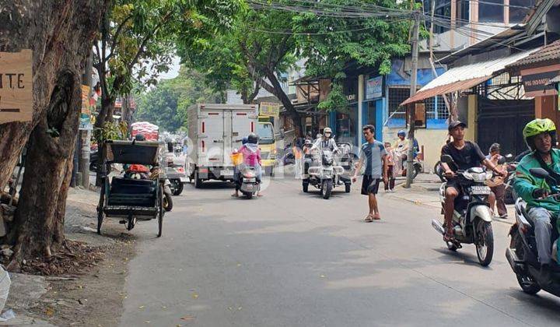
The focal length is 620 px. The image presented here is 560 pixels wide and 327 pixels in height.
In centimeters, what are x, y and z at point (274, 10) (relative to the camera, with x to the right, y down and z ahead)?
(-29, -772, 3111)

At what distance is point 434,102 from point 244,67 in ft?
37.4

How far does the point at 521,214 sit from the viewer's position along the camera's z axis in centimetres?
628

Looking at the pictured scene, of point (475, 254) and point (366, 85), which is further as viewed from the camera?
point (366, 85)

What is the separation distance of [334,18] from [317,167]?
13.5 meters

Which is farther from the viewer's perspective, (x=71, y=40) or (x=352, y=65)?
(x=352, y=65)

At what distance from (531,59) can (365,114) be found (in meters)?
17.7

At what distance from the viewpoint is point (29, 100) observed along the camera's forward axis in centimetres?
443

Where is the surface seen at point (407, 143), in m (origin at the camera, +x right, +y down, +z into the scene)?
(4.67, -0.72, 22.47)

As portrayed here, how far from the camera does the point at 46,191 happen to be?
7773 mm

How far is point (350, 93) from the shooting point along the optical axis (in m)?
34.8

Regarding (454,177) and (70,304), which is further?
(454,177)

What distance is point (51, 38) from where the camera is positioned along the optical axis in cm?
631

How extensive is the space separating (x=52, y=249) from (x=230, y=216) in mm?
5620

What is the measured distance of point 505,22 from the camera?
29.8m

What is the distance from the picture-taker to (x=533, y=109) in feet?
67.6

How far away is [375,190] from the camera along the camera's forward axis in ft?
38.5

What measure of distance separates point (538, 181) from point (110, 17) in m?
9.93

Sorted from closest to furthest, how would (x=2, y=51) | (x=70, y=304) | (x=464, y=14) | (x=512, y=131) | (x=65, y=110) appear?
1. (x=2, y=51)
2. (x=70, y=304)
3. (x=65, y=110)
4. (x=512, y=131)
5. (x=464, y=14)

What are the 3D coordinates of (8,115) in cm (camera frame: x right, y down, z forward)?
(-192, -34, 436)

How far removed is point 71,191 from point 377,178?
8.52 metres

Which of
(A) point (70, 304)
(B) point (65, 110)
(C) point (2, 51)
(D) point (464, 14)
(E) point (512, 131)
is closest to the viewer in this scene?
(C) point (2, 51)

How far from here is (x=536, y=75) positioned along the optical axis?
15.3m
